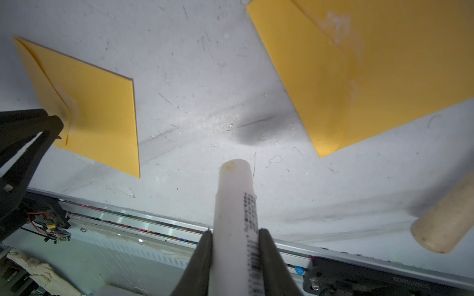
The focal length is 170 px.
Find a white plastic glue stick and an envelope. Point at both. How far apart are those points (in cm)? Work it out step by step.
White plastic glue stick: at (236, 278), depth ≈ 6.3 cm
Envelope: at (374, 63), depth ≈ 9.7 cm
Difference in the image plane ≈ 12.3 cm
Depth difference = 9.7 - 6.3 = 3.4 cm
Total distance = √(difference in the image plane² + depth difference²) = √(12.3² + 3.4²) = 12.8 cm
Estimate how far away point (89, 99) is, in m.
0.156
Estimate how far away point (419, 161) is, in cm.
12.0
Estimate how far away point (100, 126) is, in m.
0.170
